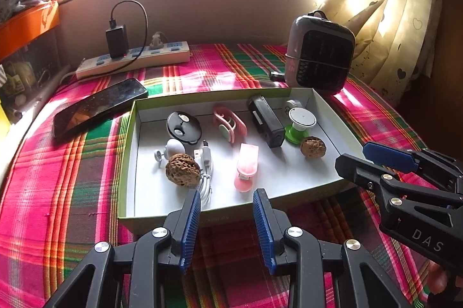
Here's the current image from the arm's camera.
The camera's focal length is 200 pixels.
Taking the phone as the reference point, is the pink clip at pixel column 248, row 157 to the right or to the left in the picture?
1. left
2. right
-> 2
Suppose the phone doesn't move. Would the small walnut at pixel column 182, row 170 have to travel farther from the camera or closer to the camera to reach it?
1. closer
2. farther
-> 2
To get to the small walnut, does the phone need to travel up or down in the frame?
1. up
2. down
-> 2
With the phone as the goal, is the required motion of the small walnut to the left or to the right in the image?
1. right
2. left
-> 2
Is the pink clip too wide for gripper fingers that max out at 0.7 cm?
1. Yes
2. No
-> 1
